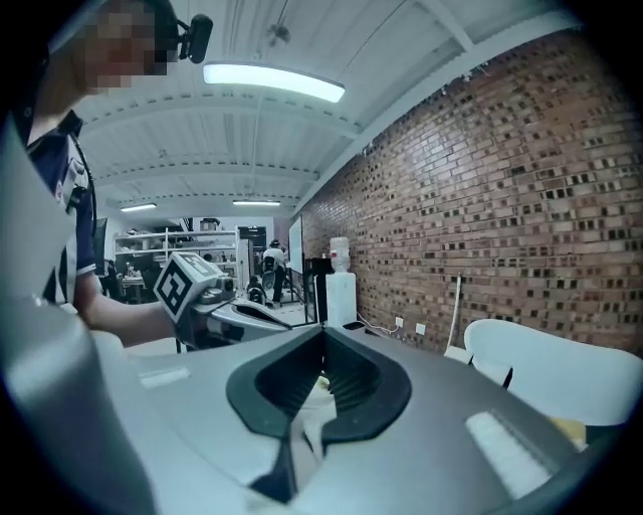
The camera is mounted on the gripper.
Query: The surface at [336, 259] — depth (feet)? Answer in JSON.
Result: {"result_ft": 6.1}
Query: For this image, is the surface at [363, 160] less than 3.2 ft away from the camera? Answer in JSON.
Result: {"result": false}
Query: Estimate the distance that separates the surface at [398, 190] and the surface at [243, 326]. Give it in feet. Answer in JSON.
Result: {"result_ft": 5.2}
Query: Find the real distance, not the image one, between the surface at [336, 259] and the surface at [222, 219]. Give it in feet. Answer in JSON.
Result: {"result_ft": 14.1}
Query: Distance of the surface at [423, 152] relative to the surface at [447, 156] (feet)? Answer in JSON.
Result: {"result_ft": 0.8}
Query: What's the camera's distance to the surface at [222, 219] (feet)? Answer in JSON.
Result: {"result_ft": 13.9}
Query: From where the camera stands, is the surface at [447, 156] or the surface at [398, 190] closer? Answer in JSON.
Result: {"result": "surface at [447, 156]"}
